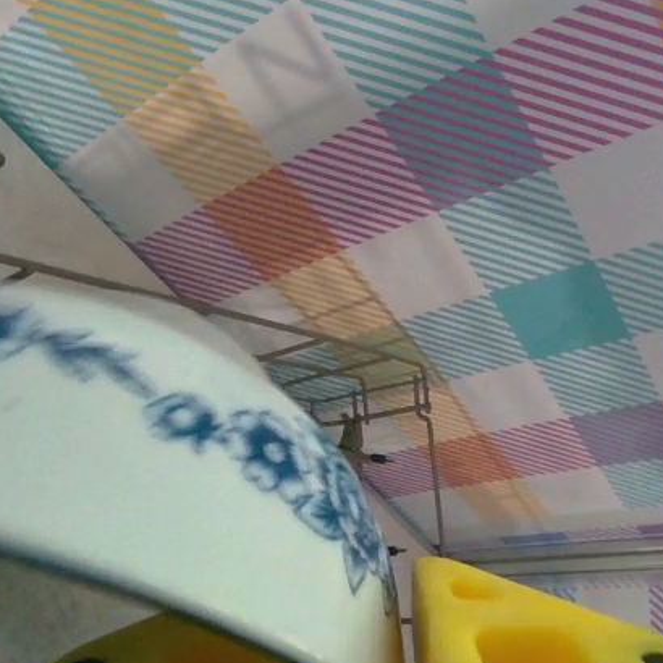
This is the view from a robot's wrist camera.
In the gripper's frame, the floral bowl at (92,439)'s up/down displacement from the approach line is 37 mm up.
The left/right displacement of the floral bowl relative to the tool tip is 28 mm left.
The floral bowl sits 63 mm from the camera.
